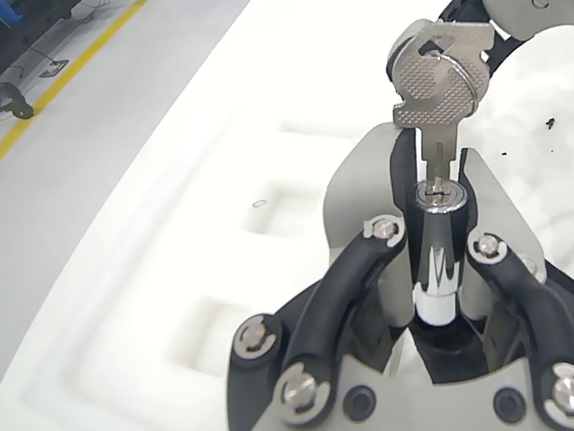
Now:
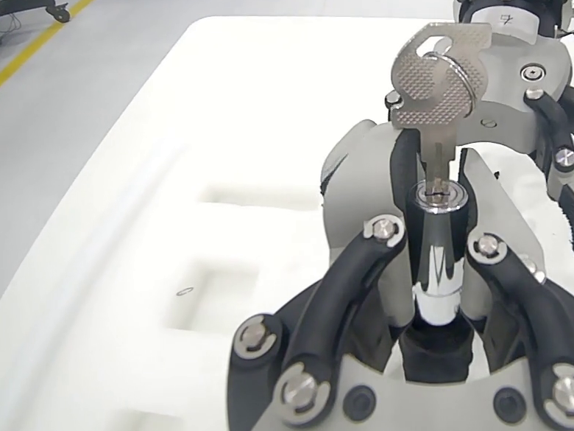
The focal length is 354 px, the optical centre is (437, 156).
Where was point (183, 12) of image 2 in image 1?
out of view
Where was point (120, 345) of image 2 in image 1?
[204, 245]
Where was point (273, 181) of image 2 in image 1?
[337, 116]
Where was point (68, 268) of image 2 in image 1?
[161, 184]
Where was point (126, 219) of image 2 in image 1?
[211, 145]
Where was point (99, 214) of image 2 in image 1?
[187, 143]
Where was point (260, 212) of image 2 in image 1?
[326, 142]
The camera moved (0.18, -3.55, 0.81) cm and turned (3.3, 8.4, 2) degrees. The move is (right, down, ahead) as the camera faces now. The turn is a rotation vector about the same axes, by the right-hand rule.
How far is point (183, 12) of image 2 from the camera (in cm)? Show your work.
In image 1: out of view, so can't triangulate
Estimated depth: about 180.4 cm
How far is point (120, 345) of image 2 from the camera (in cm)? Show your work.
In image 1: (204, 245)
Lens distortion: too large to triangulate
Estimated depth: about 20.4 cm
